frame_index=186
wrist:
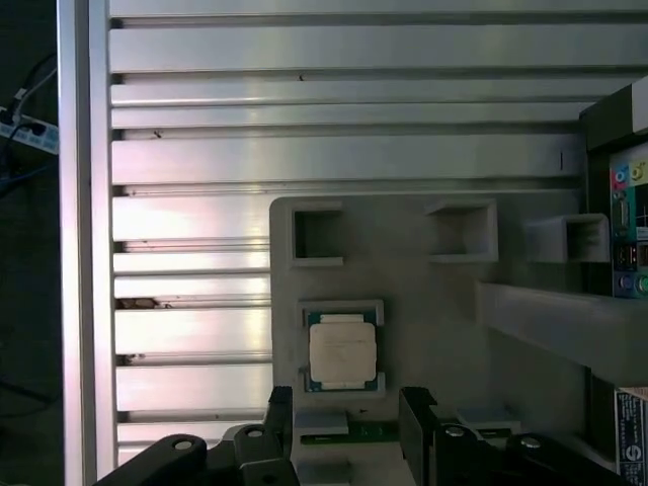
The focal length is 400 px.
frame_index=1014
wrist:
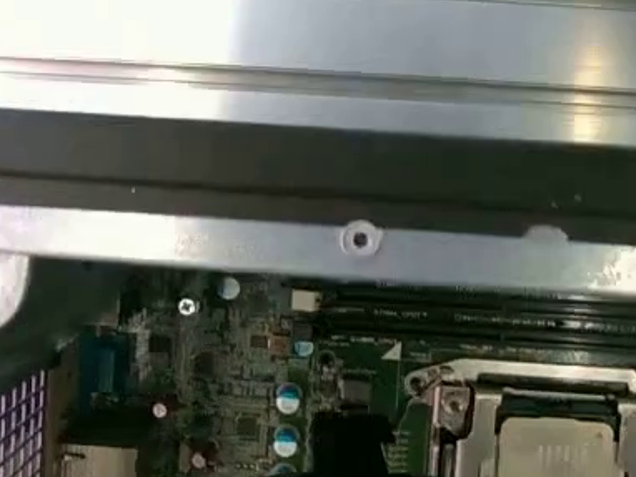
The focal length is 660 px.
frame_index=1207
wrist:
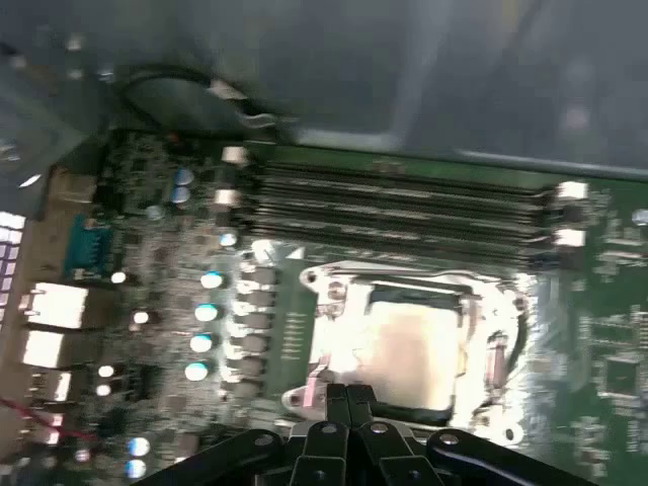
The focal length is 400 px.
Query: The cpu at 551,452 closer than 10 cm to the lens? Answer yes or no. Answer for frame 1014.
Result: No.
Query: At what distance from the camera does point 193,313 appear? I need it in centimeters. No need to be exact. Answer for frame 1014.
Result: About 24 cm from the camera.
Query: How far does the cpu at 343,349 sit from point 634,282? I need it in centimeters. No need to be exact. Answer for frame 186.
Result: About 19 cm.
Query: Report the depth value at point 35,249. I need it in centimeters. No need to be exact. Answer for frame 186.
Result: 107 cm, roughly.
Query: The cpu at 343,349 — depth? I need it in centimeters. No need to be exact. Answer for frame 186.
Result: The cpu at 343,349 sits about 26 cm away.
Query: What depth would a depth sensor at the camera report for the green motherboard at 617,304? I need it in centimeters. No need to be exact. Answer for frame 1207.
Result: Looks like 18 cm.
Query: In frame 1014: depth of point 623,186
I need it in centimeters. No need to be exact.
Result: I'd estimate 8 cm.
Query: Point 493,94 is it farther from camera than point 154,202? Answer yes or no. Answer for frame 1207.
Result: No.
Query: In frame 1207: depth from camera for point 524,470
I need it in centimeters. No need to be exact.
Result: It's roughly 9 cm from the lens.
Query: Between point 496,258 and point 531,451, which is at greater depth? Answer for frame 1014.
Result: Probably point 531,451.
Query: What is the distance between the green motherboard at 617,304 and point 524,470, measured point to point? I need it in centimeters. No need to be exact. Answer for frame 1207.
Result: Roughly 13 cm in a straight line.
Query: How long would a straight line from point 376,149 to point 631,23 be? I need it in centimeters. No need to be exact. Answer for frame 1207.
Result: Roughly 10 cm in a straight line.
